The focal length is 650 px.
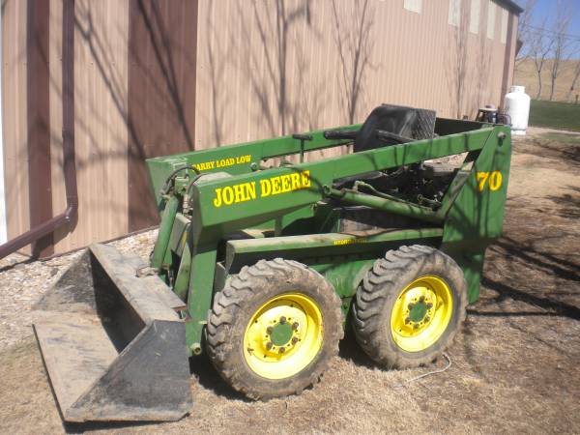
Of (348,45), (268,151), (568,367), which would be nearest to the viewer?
(568,367)

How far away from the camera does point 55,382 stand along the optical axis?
3.59 metres

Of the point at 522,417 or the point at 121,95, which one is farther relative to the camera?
the point at 121,95

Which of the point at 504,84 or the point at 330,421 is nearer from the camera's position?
the point at 330,421

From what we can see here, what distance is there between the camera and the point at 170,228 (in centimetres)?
431

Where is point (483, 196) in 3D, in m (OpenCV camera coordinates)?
(1.39, -0.15, 4.69)

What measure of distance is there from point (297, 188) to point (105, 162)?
335cm

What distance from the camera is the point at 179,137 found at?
7504mm

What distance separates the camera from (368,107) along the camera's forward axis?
39.1 feet

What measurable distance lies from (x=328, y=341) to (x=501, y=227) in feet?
6.01

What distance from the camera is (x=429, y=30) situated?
46.5 feet

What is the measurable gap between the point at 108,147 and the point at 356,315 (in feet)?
11.8

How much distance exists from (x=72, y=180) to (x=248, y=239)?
112 inches

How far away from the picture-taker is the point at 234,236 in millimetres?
4207

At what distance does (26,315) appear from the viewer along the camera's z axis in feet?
16.4

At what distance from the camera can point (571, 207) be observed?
9711mm

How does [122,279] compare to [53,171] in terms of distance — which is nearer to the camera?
[122,279]

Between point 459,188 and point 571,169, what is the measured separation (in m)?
10.1

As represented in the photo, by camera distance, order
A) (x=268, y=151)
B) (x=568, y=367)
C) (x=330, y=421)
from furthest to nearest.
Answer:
1. (x=268, y=151)
2. (x=568, y=367)
3. (x=330, y=421)

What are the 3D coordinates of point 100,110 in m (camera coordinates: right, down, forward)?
(-1.87, -1.05, 6.44)

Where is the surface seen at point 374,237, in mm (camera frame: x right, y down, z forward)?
(547, 128, 4219)

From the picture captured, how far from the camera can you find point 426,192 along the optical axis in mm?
5168

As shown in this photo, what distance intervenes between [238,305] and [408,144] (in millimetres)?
1603
